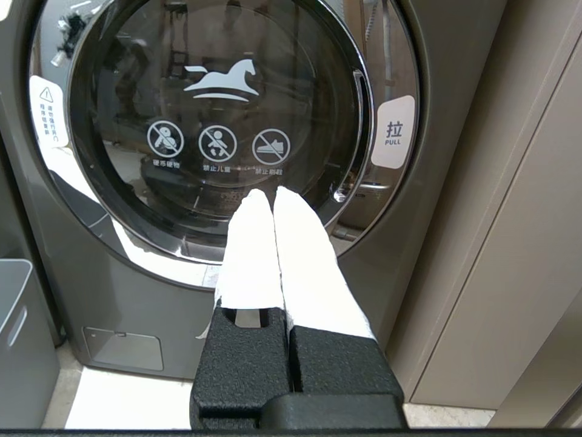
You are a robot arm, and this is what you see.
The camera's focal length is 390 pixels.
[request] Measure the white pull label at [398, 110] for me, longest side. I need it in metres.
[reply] roughly 0.094 metres
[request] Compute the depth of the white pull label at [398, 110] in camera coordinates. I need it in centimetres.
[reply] roughly 50.8 centimetres
